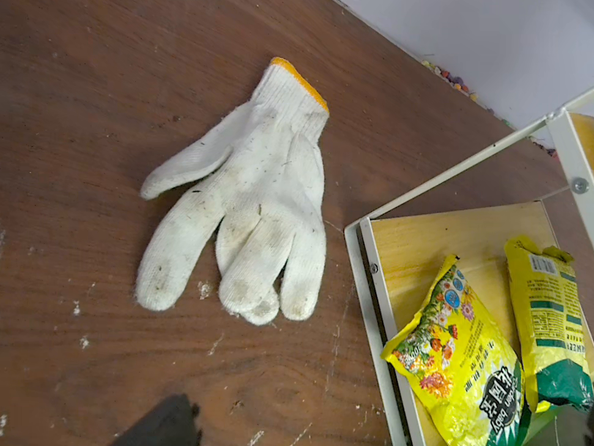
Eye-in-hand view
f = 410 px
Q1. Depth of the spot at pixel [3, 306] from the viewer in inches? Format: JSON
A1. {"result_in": 9.6}

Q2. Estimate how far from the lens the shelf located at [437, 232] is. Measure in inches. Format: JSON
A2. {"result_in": 14.0}

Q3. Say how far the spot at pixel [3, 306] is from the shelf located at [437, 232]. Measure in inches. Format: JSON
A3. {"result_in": 11.4}

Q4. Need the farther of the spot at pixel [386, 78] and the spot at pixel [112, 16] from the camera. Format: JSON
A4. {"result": "spot at pixel [386, 78]"}

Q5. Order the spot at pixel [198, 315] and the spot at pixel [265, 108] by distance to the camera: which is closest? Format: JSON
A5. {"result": "spot at pixel [198, 315]"}

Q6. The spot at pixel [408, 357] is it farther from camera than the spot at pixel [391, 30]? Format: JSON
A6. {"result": false}

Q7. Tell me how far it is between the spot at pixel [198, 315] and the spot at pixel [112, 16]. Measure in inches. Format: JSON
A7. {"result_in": 8.0}

